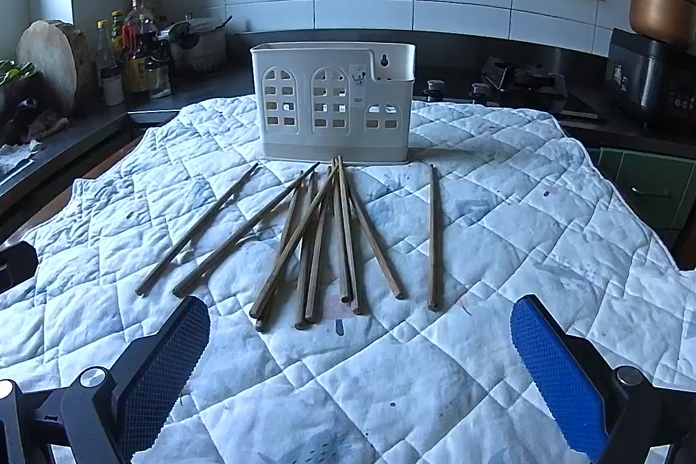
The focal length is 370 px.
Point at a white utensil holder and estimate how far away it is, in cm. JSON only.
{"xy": [329, 100], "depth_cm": 42.1}
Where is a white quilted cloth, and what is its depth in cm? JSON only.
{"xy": [406, 440], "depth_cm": 16.7}
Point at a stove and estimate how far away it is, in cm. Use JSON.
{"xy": [504, 84], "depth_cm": 87.6}
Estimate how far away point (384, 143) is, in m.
0.447
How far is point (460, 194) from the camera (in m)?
0.394
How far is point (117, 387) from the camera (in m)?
0.060
